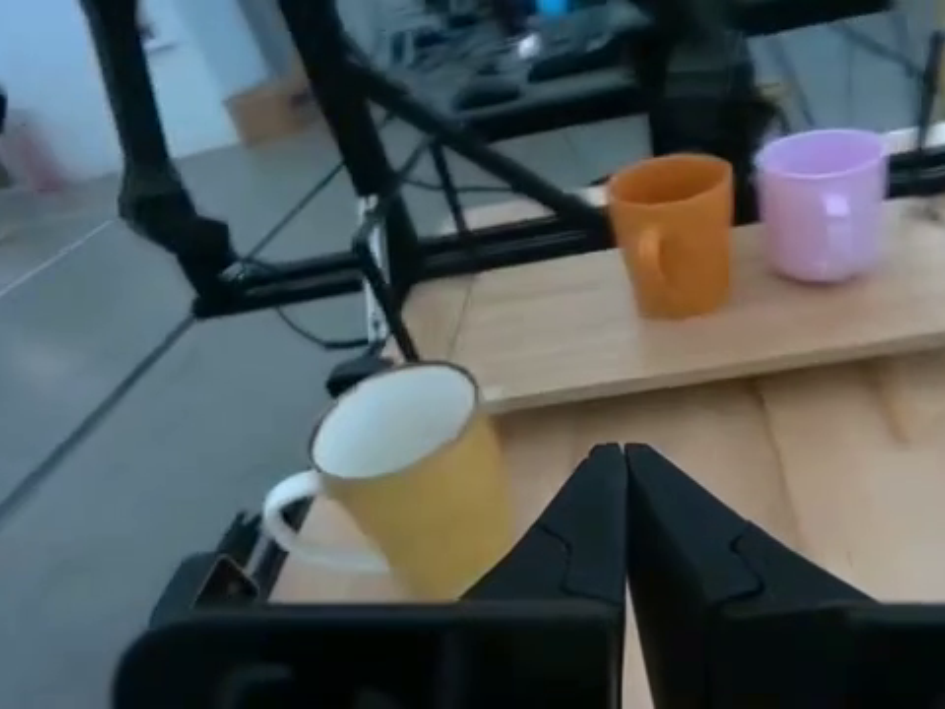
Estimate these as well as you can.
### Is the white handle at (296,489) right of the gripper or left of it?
left

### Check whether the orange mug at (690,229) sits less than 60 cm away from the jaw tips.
yes

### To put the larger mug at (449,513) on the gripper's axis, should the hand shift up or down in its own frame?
down

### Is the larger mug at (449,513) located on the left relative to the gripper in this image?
yes

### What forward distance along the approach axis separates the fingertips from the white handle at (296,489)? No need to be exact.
0.19 m

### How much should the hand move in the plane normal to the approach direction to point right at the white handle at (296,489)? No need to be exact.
0.15 m left, 0.12 m down

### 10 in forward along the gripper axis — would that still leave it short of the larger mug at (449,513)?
no

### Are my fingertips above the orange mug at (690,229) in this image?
no

